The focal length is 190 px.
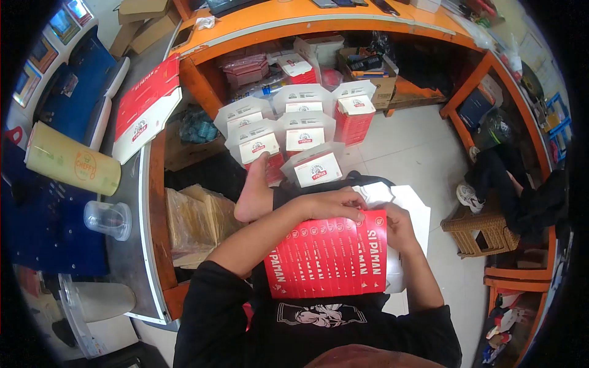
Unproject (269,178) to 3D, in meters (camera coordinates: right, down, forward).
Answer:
(-0.124, -0.022, 1.119)

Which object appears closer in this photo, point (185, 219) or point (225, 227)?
point (185, 219)

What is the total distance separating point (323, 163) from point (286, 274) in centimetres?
49.6

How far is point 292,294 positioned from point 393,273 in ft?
0.856

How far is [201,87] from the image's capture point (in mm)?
614

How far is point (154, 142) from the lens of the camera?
1.286ft

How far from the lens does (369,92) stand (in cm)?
84.9

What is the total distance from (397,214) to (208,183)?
42.75 inches

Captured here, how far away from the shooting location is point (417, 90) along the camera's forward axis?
3.402 ft

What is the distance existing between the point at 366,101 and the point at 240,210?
0.786 metres

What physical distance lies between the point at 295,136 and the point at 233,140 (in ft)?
0.934

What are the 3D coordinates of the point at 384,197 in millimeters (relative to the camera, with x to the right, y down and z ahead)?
(237, 37, 437)

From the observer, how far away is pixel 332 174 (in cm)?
75.7

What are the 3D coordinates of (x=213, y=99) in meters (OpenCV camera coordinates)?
(-0.324, -0.350, 0.698)

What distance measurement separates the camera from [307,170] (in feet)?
2.544

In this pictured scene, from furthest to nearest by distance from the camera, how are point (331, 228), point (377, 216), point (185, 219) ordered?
point (185, 219)
point (331, 228)
point (377, 216)

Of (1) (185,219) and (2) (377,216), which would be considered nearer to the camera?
(2) (377,216)

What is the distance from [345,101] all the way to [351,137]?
239mm

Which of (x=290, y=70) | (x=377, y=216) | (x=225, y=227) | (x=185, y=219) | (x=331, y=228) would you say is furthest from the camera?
(x=290, y=70)

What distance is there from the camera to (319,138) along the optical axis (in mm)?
829

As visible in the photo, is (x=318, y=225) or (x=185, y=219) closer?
(x=318, y=225)

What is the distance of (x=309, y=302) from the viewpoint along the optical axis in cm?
35.1

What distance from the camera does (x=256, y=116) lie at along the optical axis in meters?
0.856
